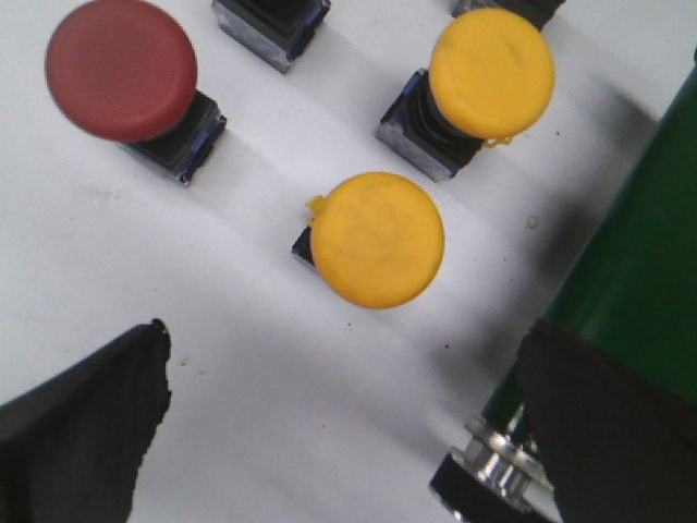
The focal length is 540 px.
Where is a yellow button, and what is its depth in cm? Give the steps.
Position in the image: (378, 239)
Edge pixels: (329, 193), (427, 286)
Apparent size = √((427 - 329)² + (286 - 193)²) = 135 px
Real size ≈ 3.8 cm
Distance = focal length · real size / apparent size = 540 · 3.8 / 135 = 15.2 cm
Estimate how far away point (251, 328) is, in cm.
21.7
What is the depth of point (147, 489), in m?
0.207
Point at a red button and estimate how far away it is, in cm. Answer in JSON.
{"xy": [121, 68], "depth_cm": 14.1}
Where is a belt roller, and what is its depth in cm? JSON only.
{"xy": [496, 459], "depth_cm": 15.7}
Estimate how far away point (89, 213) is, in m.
0.210
